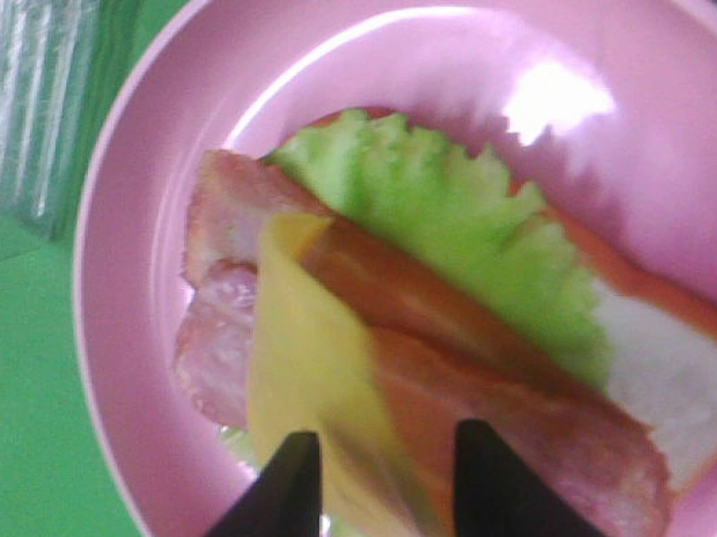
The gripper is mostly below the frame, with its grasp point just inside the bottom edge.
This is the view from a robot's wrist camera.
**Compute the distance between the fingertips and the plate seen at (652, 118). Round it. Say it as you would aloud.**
Ten centimetres.

